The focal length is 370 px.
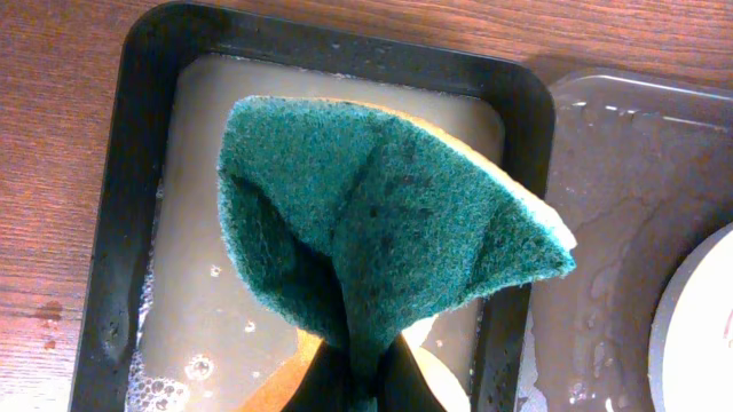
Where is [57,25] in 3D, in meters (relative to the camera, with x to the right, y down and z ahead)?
(-0.160, -0.094, 0.191)

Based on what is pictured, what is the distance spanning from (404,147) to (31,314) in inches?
8.74

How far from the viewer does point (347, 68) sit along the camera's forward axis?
19.2 cm

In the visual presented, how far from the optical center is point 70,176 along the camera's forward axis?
0.19 meters

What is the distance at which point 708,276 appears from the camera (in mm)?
212

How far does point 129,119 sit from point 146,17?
0.04m

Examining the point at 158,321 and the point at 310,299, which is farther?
the point at 158,321

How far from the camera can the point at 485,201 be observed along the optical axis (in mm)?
68

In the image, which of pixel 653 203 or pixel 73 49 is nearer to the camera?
pixel 73 49

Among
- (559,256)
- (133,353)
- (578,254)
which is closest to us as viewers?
(559,256)

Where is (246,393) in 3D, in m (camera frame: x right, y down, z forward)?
(-0.063, 0.097, 0.192)

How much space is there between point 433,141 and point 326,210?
0.03m

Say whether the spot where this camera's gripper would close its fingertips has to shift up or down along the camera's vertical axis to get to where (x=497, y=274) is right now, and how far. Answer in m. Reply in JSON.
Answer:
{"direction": "up", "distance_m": 0.021}

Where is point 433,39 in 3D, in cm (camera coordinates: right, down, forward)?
(3.7, -9.4, 20.8)

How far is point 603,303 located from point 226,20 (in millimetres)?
248

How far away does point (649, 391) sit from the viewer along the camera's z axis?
0.705 feet

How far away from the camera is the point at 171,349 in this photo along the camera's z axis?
0.617 ft

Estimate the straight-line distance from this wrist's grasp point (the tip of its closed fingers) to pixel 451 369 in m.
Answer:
0.13

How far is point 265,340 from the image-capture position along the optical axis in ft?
0.63

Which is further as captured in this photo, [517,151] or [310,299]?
[517,151]

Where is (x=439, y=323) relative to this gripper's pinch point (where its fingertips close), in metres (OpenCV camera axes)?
(0.040, 0.029, 0.106)

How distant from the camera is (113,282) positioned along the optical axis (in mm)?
163

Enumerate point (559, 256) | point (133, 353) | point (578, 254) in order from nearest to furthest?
1. point (559, 256)
2. point (133, 353)
3. point (578, 254)

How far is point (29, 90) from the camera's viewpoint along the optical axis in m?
0.19

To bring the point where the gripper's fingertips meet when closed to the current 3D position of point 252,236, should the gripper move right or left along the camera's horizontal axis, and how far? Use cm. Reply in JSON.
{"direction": "left", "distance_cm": 2.2}

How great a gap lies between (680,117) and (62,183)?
1.132 feet

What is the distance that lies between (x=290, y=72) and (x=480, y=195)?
0.16m
